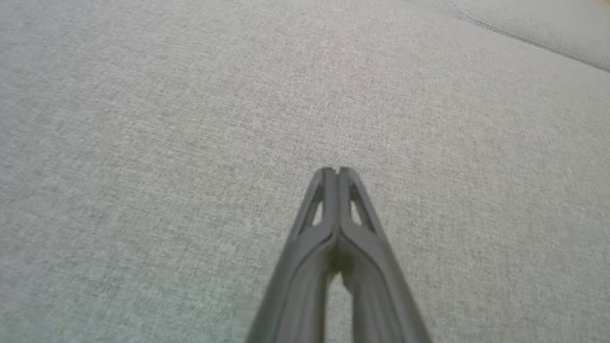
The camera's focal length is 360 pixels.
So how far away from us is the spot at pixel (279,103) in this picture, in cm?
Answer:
19.7cm.
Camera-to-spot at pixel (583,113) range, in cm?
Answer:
26.0cm.
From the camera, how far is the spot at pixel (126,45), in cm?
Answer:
20.7cm.
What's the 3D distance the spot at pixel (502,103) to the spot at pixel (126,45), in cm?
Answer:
24.3cm.
